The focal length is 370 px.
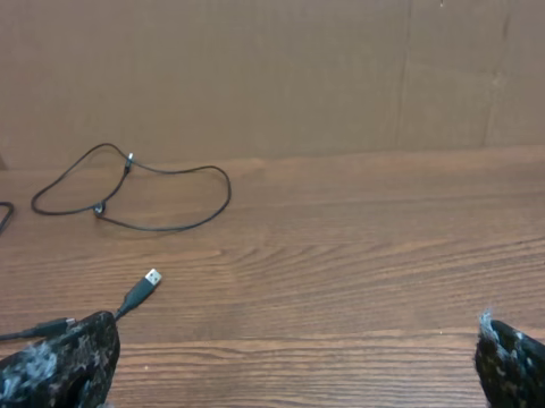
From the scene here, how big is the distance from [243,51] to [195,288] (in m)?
0.359

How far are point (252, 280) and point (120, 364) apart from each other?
12.9 cm

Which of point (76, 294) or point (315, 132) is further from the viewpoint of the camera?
point (315, 132)

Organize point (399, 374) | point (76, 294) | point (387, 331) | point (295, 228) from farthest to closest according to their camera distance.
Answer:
point (295, 228) → point (76, 294) → point (387, 331) → point (399, 374)

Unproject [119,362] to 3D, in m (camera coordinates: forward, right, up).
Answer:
(0.296, -0.118, -0.124)

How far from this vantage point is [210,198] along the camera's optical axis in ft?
1.690

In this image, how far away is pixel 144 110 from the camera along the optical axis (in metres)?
0.601

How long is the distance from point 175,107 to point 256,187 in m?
0.193

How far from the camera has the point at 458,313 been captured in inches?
11.75

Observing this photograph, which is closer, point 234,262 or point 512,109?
point 234,262

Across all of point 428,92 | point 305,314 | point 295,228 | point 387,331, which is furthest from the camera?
point 428,92

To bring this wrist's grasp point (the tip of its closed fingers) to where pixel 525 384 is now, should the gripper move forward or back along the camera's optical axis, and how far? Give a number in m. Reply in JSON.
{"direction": "back", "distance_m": 0.023}

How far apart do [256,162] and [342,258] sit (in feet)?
0.926

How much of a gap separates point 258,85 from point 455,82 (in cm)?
30.6

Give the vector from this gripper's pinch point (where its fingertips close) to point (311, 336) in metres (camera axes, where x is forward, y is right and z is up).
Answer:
(0.202, 0.025, -0.073)

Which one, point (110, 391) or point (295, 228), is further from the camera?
point (295, 228)

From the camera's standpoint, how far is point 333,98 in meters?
0.571

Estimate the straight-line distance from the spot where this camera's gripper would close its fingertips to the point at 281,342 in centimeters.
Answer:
21.4

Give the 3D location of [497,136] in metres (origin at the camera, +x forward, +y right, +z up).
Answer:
(0.584, 0.376, 0.113)

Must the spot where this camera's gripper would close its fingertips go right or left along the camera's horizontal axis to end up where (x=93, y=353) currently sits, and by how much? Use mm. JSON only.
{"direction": "left", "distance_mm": 48}

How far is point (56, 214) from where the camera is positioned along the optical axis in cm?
51.8

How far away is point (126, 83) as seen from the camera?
0.582 metres

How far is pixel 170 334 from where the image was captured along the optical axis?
0.314 meters

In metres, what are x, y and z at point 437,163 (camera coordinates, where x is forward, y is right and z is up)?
(0.548, 0.255, 0.062)

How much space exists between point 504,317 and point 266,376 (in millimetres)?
200

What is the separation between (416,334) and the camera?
0.933 ft

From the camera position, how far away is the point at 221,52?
550mm
